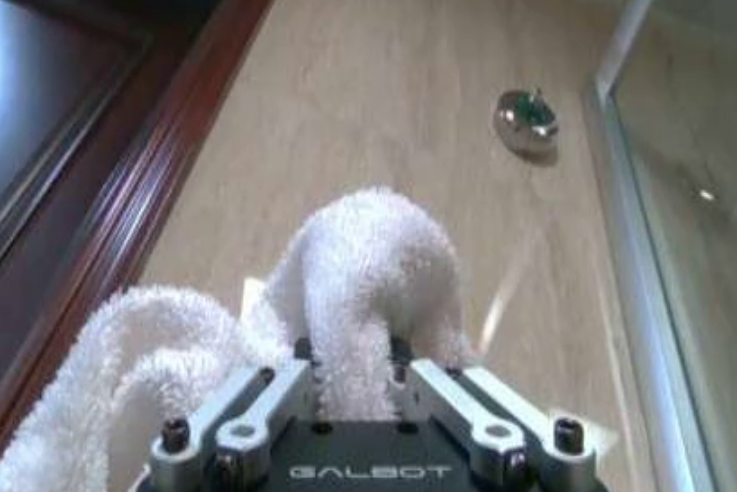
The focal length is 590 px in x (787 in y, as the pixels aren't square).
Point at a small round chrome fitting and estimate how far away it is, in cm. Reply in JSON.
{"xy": [525, 119], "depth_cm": 84.5}
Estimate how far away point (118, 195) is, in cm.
59.5
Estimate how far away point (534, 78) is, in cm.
96.9
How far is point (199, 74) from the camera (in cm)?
75.3
